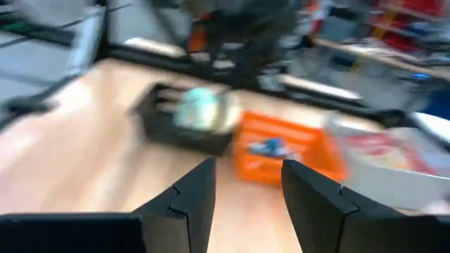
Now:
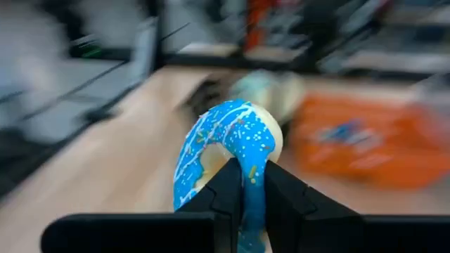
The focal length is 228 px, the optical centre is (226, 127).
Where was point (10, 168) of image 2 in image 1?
out of view
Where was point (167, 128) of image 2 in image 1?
[112, 129]
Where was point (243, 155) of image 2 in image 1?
moved
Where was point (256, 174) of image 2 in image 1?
moved
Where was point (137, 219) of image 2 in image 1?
on the gripper
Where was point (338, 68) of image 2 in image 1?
[271, 87]
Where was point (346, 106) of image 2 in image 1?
[276, 124]
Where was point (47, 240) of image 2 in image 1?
on the gripper
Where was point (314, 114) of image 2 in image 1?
[250, 127]
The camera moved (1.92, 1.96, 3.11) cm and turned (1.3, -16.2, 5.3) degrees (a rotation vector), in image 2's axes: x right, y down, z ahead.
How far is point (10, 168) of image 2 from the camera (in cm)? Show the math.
In image 1: out of view, so can't triangulate
Depth by eye ≈ 25.6 cm
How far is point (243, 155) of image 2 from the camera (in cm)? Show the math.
In image 1: it moved, so can't triangulate
Depth by eye ≈ 9.4 cm
